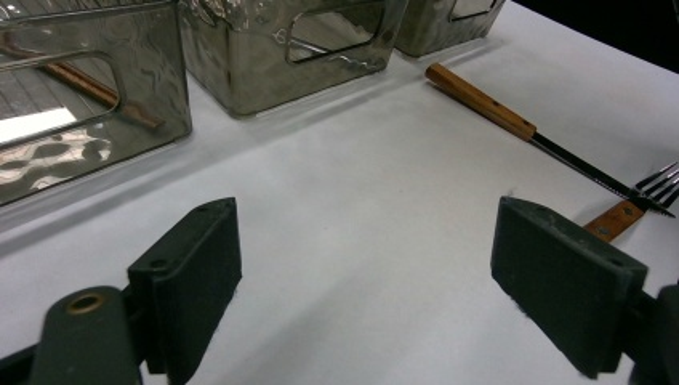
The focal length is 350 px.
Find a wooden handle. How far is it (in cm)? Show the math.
Position in the image: (458, 89)
Endpoints: (427, 68), (531, 135)
Apparent size = √((531 − 427)² + (135 − 68)²) = 124 px
Physical size ≈ 9.6 cm
Depth = focal length × physical size ÷ apparent size = 350 × 9.6 ÷ 124 = 27.1 cm
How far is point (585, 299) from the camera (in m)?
0.069
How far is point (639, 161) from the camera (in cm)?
28.0
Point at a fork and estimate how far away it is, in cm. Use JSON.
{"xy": [657, 191], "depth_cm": 25.3}
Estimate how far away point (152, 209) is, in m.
0.165
